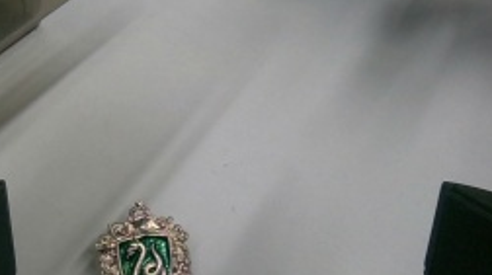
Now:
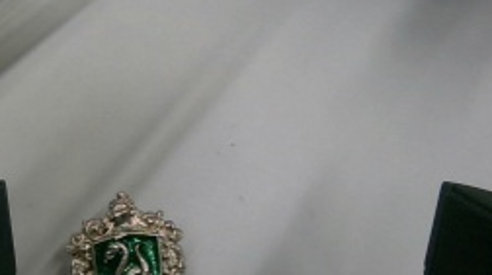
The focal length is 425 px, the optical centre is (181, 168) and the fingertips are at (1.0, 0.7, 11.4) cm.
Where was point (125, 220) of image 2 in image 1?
[143, 224]
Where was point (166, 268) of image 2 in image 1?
[176, 263]
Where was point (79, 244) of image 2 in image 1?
[105, 243]
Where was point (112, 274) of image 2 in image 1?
[133, 267]
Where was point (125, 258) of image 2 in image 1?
[143, 254]
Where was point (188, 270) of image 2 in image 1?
[193, 265]
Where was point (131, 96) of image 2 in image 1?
[141, 124]
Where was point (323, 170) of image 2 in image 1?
[299, 186]
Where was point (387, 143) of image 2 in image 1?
[350, 164]
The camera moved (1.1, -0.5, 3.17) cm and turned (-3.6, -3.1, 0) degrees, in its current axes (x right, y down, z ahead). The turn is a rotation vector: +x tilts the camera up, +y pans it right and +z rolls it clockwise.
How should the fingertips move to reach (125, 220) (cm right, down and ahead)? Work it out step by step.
In image 1: (143, 224)
Lens distortion: small
With the camera's turn undone = (143, 224) rotated by (3.6, 3.1, 0) degrees = (166, 197)
Parallax in x = 166 - 125 = 41 px
Pixels from centre = 166 - 181 = -15 px
Depth = (focal length × move right - pixels from centre × move ahead) / parallax = (425 × 1.1 - (-15) × 3.17) / 41 = (467.5 - (-47.55)) / 41 = 515.05 / 41 = 12.6 cm
Right of the camera = (x - centre x) × depth / focal length = (125 - 181) × 12.6 / 425 = -1.7 cm
Down from the camera = (y - centre y) × depth / focal length = (220 - 168) × 12.6 / 425 = 1.5 cm
Offset = (right, down, depth) - fingertips = (-1.7, 1.5, 12.6) - (1.0, 0.7, 11.4) = (-2.7, 0.8, 1.2) cm
Between the fingers? maybe
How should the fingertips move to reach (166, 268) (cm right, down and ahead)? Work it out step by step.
In image 1: (176, 263)
Lens distortion: small
With the camera's turn undone = (176, 263) rotated by (3.6, 3.1, 0) degrees = (199, 235)
Parallax in x = 199 - 166 = 33 px
Pixels from centre = 199 - 181 = 18 px
Depth = (focal length × move right - pixels from centre × move ahead) / parallax = (425 × 1.1 - 18 × 3.17) / 33 = (467.5 - 57.06) / 33 = 410.44 / 33 = 12.4 cm
Right of the camera = (x - centre x) × depth / focal length = (166 - 181) × 12.4 / 425 = -0.4 cm
Down from the camera = (y - centre y) × depth / focal length = (268 - 168) × 12.4 / 425 = 2.9 cm
Offset = (right, down, depth) - fingertips = (-0.4, 2.9, 12.4) - (1.0, 0.7, 11.4) = (-1.4, 2.2, 1.0) cm
Between the fingers? no
